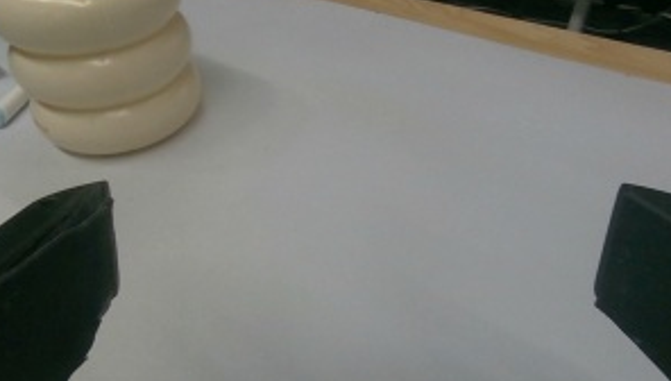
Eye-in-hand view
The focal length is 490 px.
[request] Which is at a greater distance from the camera, the spot at column 232, row 5 or the spot at column 372, row 214?
[reply] The spot at column 232, row 5.
[request] Any idea how far the spot at column 438, row 361 is from the spot at column 656, row 277?
[reply] 127 mm.
[request] Please tell me the depth of the spot at column 463, row 48 as seen from the camera.
[reply] 382 mm.
[request] Judging from the image, how far is the spot at column 116, row 363 from the spot at column 372, row 214?
[reply] 134 mm.
[request] How far does the camera sit from the spot at column 438, row 361?
[reply] 194 mm.
[request] For the log: distance between the spot at column 232, row 5 and the spot at column 359, row 232?
[reply] 304 mm.
[request] The spot at column 359, row 232 is how far from the camera?
[reply] 243 mm.
